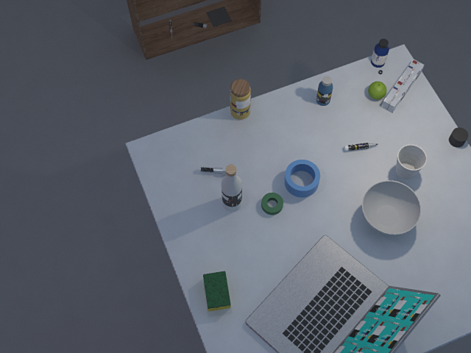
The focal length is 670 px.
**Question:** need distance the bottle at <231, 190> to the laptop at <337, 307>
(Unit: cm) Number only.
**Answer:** 45

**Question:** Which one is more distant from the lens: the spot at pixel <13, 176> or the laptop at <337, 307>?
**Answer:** spot at pixel <13, 176>

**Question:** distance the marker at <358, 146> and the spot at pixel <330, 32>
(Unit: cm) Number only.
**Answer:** 146

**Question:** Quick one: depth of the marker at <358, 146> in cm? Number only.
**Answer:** 212

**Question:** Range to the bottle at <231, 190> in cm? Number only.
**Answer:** 191

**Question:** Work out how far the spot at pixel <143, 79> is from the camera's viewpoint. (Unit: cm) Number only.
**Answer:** 332

